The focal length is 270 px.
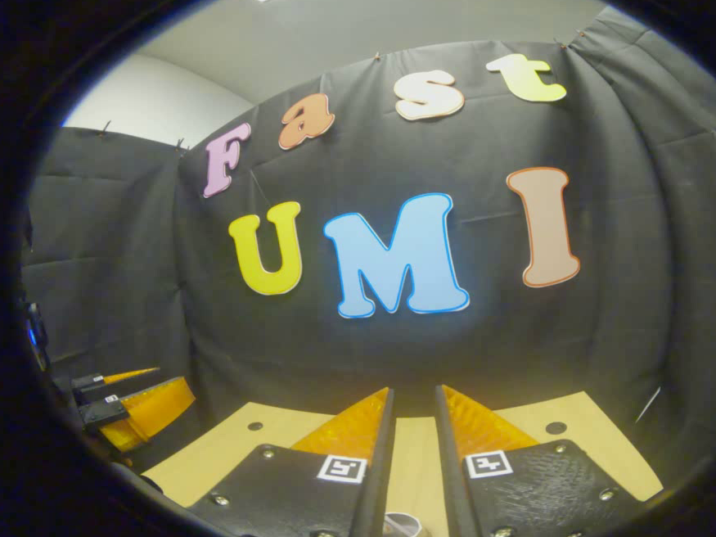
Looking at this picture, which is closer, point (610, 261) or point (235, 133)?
point (610, 261)

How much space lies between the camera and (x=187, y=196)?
963 mm

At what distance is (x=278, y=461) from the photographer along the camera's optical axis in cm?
6.3

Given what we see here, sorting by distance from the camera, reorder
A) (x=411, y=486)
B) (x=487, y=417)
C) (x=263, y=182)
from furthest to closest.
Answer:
(x=263, y=182), (x=411, y=486), (x=487, y=417)

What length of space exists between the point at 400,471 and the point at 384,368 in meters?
0.311

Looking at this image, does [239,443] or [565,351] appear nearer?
[565,351]

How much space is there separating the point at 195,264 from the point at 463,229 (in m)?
0.995

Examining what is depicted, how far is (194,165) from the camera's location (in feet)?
3.178

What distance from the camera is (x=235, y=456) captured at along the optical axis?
513mm

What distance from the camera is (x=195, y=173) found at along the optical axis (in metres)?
0.968

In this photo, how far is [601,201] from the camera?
0.427 meters

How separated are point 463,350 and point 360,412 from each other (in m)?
0.537

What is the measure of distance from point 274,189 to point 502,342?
0.808 m

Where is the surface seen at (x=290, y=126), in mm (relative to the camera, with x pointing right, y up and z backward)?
(-249, 547, -782)

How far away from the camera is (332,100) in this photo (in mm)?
712

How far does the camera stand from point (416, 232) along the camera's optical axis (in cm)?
59.6

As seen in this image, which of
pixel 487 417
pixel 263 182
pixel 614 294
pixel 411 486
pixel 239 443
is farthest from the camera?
pixel 263 182

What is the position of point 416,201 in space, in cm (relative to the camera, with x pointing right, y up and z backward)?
(12.9, 17.7, -59.6)

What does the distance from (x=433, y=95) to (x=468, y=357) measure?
2.572 feet

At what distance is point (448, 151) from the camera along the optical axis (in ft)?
1.871

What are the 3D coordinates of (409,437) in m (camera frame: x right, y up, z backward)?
(0.112, -0.474, -0.539)

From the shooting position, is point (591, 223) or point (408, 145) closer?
point (591, 223)

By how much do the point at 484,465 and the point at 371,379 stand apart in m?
0.676
